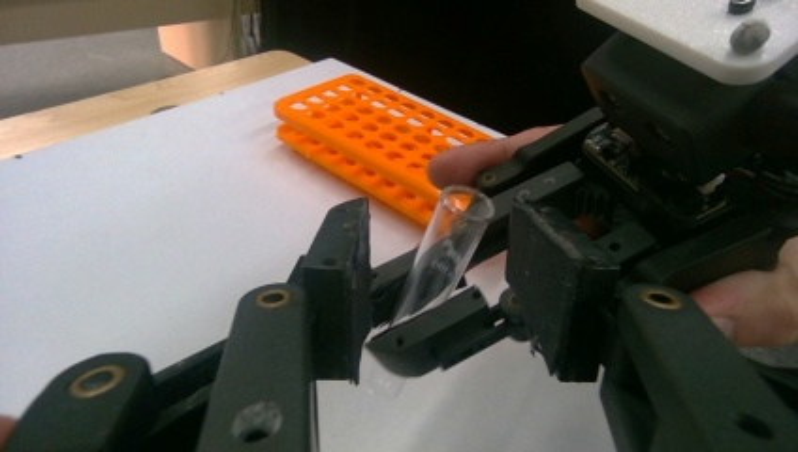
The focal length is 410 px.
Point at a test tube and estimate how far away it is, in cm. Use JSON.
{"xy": [463, 209], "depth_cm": 10.7}
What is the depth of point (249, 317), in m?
0.068
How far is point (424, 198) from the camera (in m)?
0.327
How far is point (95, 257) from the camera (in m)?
0.274
